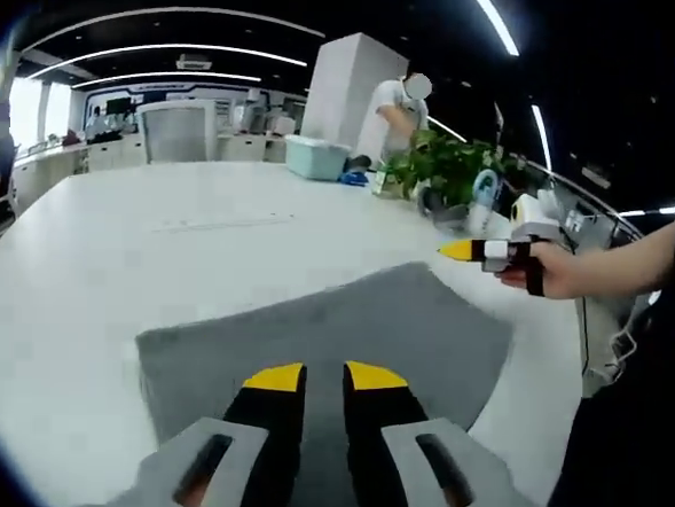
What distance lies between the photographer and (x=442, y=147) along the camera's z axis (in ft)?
2.134

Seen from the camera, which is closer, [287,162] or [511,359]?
[511,359]

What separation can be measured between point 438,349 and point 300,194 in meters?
0.493

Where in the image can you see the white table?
[115,250]

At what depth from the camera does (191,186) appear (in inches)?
19.86

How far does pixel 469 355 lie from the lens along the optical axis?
0.217 m

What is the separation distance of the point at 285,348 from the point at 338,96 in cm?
350.5

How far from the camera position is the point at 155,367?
12.9cm

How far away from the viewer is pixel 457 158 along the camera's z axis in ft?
2.021

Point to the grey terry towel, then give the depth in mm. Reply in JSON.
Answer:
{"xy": [332, 330], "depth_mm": 217}

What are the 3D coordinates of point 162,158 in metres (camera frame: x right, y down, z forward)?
(-0.852, -0.462, 0.890)

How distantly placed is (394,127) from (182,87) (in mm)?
5888

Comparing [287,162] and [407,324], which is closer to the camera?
[407,324]

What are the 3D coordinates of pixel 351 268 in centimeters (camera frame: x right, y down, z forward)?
(1.8, 2.1, 32.9)

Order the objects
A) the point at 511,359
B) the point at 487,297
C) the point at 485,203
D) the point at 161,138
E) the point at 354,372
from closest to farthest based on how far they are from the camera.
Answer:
the point at 354,372 → the point at 511,359 → the point at 487,297 → the point at 485,203 → the point at 161,138

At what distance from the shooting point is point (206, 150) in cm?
88.1

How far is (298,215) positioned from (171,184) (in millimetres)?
365

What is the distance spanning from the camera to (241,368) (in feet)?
0.516

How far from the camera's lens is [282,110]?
16.684 feet
